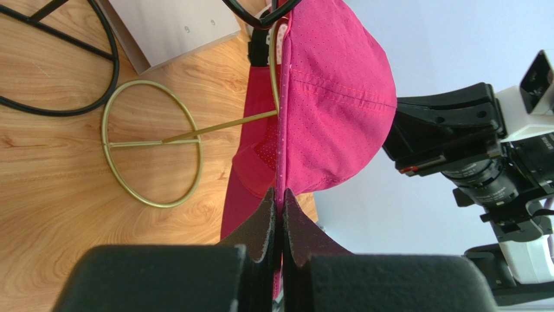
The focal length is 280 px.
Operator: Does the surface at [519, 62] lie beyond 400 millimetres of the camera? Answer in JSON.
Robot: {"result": true}
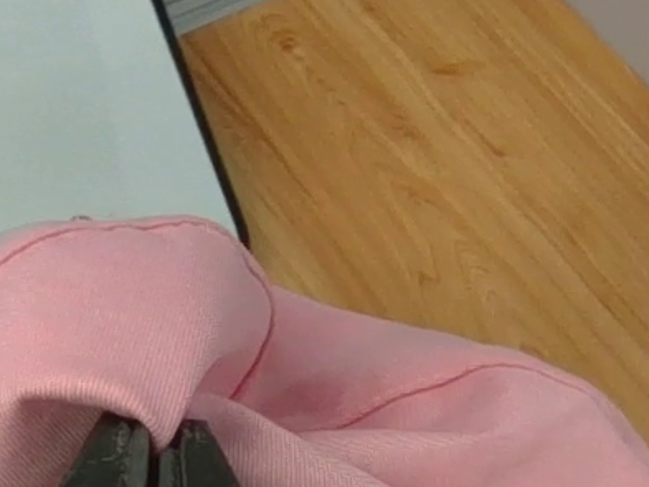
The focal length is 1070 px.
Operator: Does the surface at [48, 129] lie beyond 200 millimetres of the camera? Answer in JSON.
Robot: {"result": true}
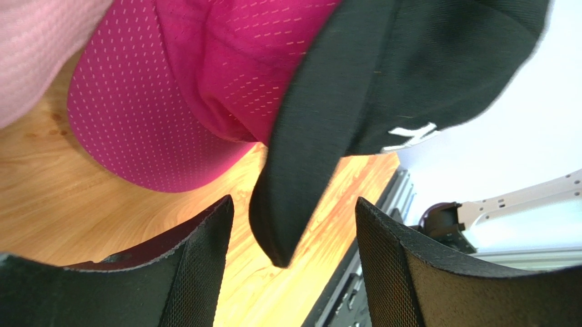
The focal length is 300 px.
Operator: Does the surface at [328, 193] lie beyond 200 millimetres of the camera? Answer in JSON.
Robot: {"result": true}
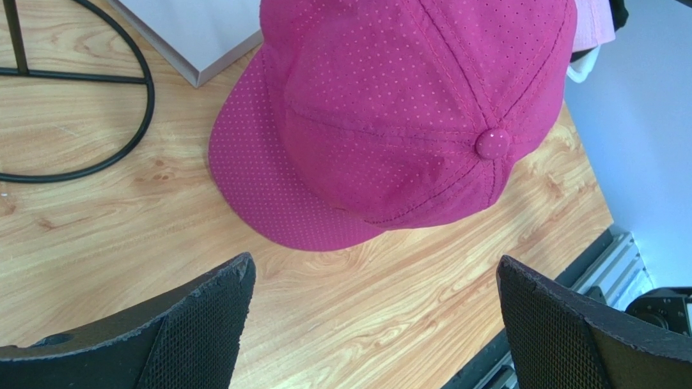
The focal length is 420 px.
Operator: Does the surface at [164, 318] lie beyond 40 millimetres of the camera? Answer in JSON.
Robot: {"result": true}
